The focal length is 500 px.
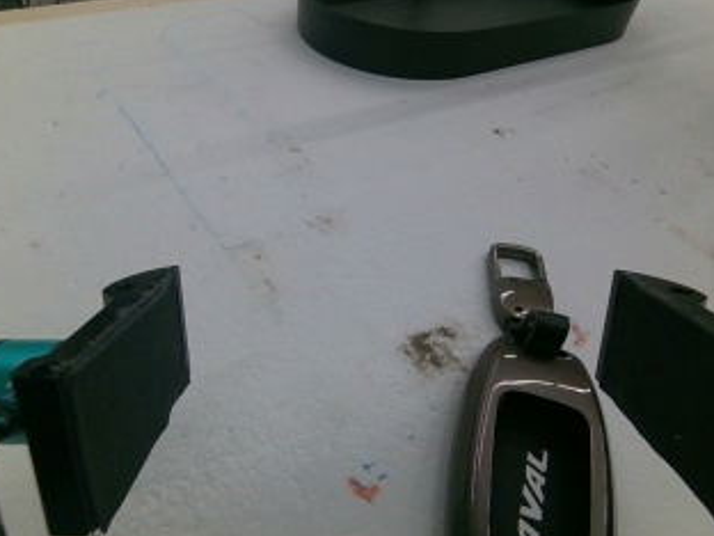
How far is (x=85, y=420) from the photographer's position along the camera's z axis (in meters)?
0.062

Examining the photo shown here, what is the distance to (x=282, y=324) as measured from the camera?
0.175 metres

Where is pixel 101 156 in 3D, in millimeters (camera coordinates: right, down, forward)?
(-121, -53, 231)

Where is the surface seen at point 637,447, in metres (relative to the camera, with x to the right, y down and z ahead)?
(0.087, 0.056, 0.156)

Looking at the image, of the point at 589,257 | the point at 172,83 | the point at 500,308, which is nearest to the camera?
the point at 500,308

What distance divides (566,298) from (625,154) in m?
0.129

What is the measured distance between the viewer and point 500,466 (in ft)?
0.445

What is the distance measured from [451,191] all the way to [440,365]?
0.327 ft

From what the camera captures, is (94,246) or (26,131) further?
(26,131)

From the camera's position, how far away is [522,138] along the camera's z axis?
0.279m

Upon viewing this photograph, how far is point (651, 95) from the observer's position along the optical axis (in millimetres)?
336

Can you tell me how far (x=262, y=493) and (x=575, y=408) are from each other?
91 mm

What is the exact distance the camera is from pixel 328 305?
0.183m

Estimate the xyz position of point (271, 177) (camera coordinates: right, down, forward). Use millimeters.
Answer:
(-41, -42, 233)

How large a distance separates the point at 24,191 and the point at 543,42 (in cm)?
32.8

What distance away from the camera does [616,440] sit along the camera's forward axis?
0.515 ft

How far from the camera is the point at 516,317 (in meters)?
0.177

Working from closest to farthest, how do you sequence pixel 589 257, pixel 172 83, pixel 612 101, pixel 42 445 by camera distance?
pixel 42 445 < pixel 589 257 < pixel 172 83 < pixel 612 101

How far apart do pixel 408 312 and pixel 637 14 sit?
43.1cm

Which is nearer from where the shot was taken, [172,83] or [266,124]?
[266,124]

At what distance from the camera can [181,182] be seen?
0.735 ft

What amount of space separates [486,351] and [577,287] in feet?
0.210

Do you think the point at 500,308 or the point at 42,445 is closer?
the point at 42,445
